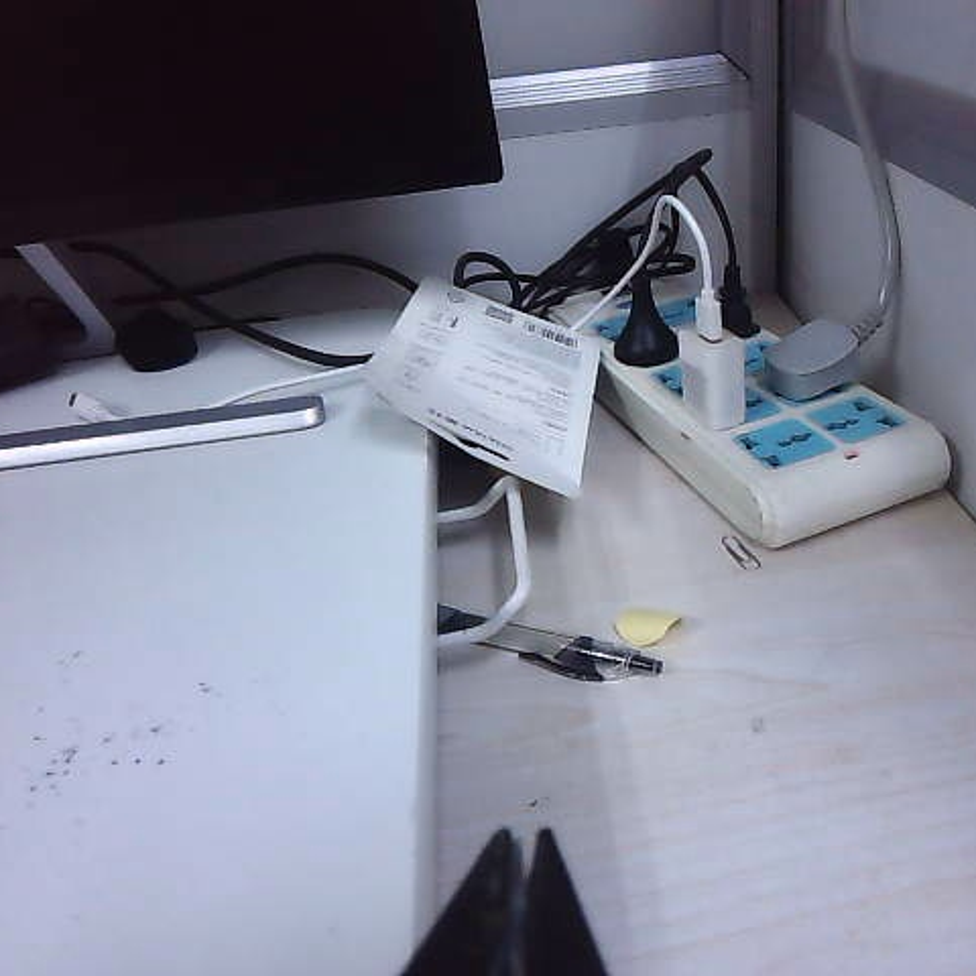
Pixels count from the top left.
Prompt: Should the camera pan right to bring the white power strip to the centre of the shot?
Response: yes

Prompt: Would a gripper moving from the white power strip to the paper slip need to go rightward in the frame?
Response: no

Prompt: Would an arrow drawn from the gripper pointing away from the paper slip aim to the right or left?
Response: right

